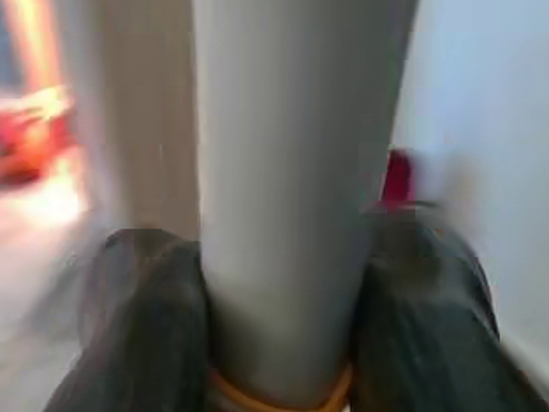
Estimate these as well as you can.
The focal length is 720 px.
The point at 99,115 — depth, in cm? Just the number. 98
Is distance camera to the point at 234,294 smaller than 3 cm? Nope
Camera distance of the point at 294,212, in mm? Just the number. 73
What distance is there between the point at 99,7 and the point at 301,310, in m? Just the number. 0.86
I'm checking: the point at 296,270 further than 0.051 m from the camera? Yep
